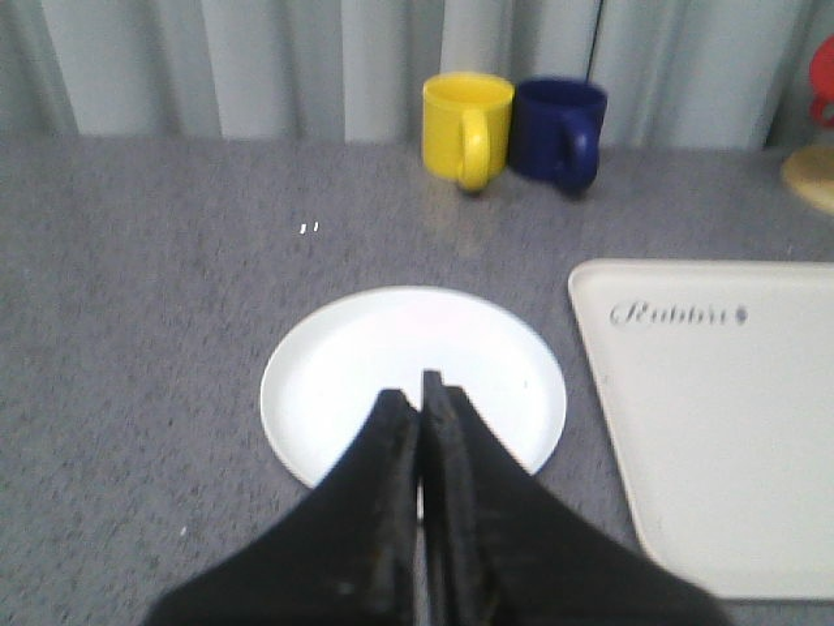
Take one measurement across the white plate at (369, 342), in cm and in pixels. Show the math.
Actual size ≈ 18.6 cm
Edges: (261, 392), (560, 374)
Size in pixels = √((560 − 261)² + (392 − 374)²) = 300 px
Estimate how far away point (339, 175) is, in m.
0.643
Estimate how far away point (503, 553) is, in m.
0.066
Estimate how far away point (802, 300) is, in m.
0.478
